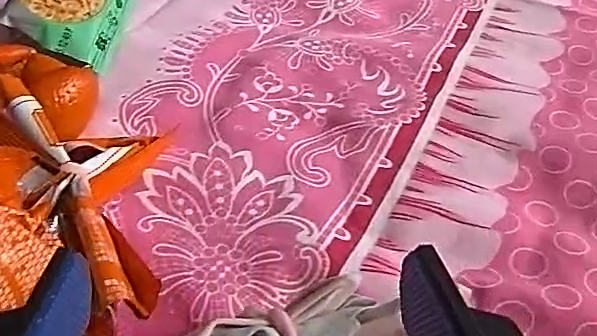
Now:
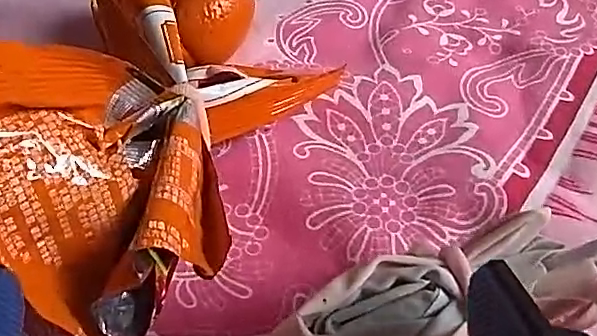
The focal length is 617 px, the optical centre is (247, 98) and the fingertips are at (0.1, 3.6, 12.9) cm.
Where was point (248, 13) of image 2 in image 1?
[93, 95]
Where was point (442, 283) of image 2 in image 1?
out of view
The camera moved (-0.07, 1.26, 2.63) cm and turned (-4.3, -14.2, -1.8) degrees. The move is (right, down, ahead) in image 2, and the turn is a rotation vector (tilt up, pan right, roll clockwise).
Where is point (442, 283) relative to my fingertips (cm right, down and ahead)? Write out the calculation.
Match in image 1: out of view, so can't triangulate
Estimated depth ≈ 12.7 cm
Right of the camera ≈ 4.3 cm
Down from the camera ≈ 4.1 cm
Offset = (right, down, depth) - fingertips = (4.3, 4.1, 12.7) - (0.1, 3.6, 12.9) = (4.2, 0.5, -0.2) cm
Would closing now pinch that exact spot? maybe
